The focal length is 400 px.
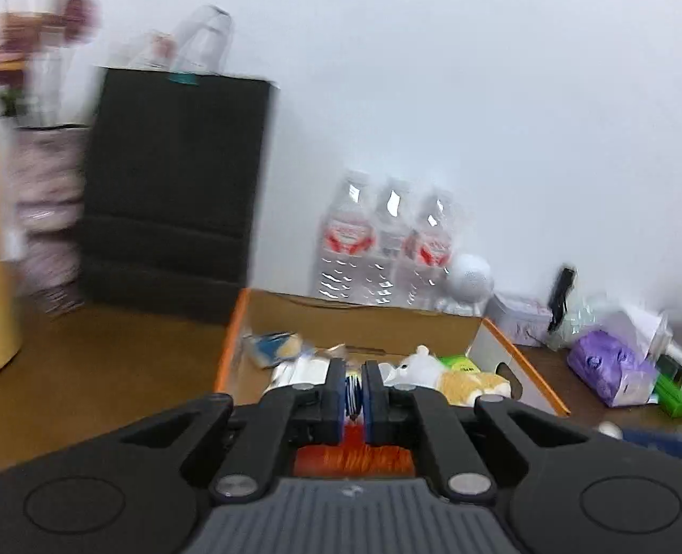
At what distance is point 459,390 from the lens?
387mm

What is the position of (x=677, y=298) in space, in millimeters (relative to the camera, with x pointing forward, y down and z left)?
(770, 61, -880)

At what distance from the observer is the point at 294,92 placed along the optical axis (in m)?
0.545

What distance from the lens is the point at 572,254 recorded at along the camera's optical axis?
2.260 ft

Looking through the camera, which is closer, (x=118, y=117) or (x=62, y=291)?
(x=118, y=117)

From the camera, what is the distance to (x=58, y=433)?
0.897 ft

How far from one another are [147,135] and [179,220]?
0.120 metres

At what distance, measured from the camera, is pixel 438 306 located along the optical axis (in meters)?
0.654

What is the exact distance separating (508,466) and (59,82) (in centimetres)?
74.6

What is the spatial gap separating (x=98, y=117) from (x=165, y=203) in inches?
6.17

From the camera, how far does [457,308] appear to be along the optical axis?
0.640 meters

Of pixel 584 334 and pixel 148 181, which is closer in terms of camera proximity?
pixel 148 181

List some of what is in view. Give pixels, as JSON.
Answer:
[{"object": "thin small packet", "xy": [353, 396]}]

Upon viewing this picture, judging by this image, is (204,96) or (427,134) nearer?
(204,96)

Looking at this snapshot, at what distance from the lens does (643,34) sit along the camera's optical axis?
1.730ft

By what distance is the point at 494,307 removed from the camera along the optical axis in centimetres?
66.7

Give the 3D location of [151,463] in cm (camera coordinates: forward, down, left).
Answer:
(6.2, 3.4, 3.5)

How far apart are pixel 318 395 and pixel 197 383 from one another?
0.338 meters
